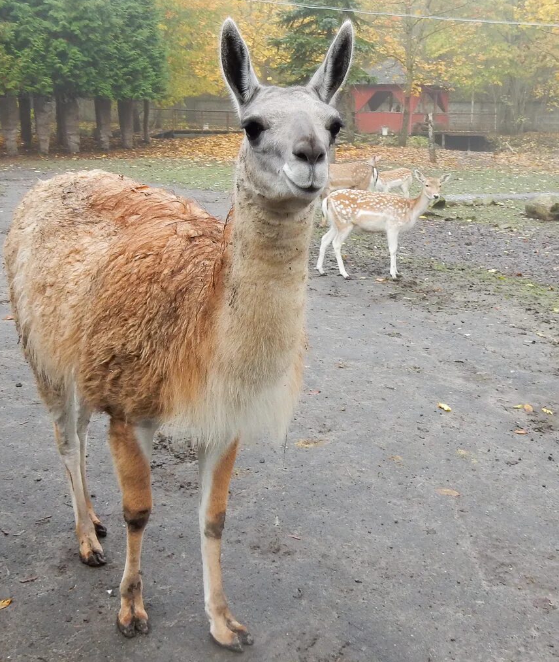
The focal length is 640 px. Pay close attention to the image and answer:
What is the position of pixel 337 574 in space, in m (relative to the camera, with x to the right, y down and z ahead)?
(0.30, 1.26, 3.38)

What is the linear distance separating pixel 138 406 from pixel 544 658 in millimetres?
2093

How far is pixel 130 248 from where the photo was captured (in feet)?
9.68

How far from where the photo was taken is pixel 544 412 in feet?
17.3

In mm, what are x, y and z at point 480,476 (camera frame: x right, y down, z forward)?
(1336, 964, 4341)

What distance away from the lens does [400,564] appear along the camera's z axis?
3.48 metres

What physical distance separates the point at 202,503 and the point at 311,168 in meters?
1.67

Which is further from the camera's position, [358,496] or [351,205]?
[351,205]

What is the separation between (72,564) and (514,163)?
2803 cm

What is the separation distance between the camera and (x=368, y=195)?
10090 mm

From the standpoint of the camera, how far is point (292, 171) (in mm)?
2081

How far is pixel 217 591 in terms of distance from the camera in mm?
2944

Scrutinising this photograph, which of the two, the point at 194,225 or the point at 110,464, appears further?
the point at 110,464

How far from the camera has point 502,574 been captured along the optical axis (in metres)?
3.42

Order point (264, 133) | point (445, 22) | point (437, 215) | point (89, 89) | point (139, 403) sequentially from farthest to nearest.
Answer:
point (445, 22)
point (89, 89)
point (437, 215)
point (139, 403)
point (264, 133)

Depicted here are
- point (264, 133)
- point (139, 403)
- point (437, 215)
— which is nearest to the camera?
point (264, 133)

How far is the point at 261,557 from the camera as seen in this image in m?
3.47

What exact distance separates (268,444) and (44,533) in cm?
169

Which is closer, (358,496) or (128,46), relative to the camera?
(358,496)

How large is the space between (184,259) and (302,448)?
7.15 feet

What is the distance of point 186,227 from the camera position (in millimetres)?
3096

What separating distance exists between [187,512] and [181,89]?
30.2 m

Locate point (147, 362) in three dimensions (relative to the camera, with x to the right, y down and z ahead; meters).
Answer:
(-0.56, 0.13, 2.70)
